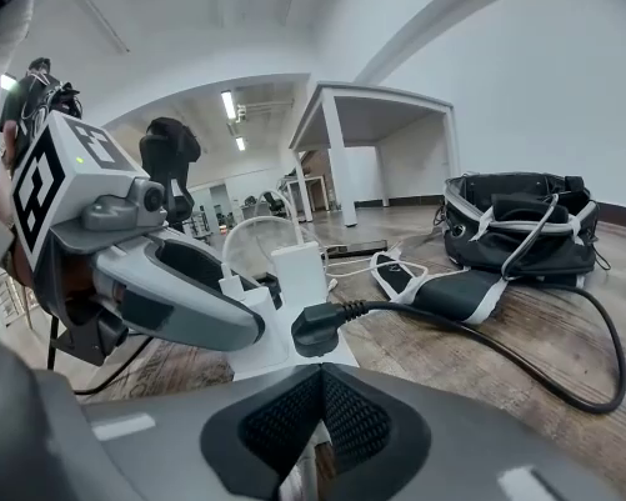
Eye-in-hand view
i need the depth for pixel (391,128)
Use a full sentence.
The z-distance from the camera to pixel (391,128) is 1489mm.
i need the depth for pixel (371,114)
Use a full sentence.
The z-distance from the camera to pixel (371,114) is 1141mm.
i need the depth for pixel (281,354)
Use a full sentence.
The z-distance from the camera to pixel (281,354) is 139mm.
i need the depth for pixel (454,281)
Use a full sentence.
The z-distance from the camera to pixel (454,281) is 161mm.
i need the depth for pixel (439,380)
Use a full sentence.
The z-distance from the camera to pixel (439,380) is 104mm.
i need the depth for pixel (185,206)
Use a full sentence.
The z-distance from the camera to pixel (185,206) is 1519mm.
